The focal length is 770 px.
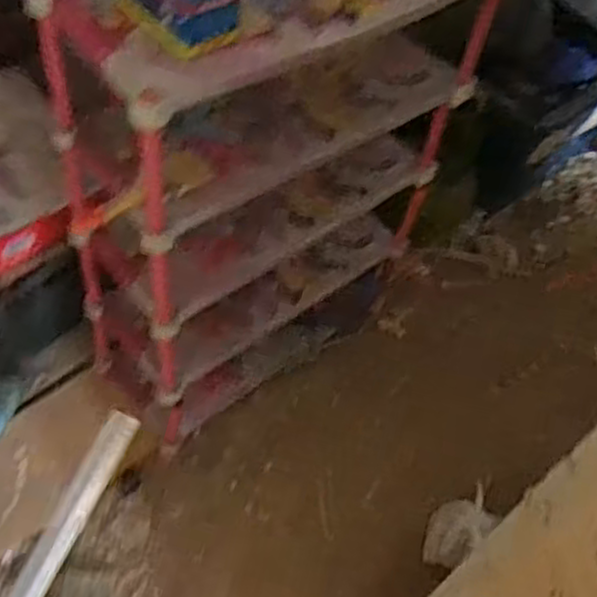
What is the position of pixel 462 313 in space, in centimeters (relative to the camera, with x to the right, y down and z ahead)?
(42.8, 4.2, 200.7)

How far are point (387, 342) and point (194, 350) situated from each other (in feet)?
1.942

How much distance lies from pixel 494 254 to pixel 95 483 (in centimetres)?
151.2

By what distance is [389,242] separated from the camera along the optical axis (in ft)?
5.320

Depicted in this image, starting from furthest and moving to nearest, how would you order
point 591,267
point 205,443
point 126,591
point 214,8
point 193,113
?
point 591,267 → point 205,443 → point 126,591 → point 193,113 → point 214,8

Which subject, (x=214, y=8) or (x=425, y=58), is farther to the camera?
(x=425, y=58)

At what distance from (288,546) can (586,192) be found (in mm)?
1287

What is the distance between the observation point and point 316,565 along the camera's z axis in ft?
4.861

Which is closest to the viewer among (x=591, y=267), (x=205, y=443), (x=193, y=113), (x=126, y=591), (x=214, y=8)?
(x=214, y=8)

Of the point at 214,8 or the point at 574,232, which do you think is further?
the point at 574,232

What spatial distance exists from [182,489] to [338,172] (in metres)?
0.682

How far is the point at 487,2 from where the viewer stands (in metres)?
1.206

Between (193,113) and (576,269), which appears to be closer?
(193,113)

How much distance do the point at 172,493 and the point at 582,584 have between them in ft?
3.892

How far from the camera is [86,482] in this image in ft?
2.069

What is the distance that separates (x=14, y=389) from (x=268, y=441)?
0.538 m

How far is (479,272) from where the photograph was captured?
6.518 ft

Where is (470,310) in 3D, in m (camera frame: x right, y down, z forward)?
(0.449, 0.034, 2.009)

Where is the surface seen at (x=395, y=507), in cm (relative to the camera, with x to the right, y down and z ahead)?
(19.9, 43.2, 156.3)

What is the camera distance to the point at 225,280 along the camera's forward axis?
1267 millimetres

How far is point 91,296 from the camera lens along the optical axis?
1.423 meters

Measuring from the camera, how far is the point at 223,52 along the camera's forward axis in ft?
3.046

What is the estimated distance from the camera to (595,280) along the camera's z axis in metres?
2.079
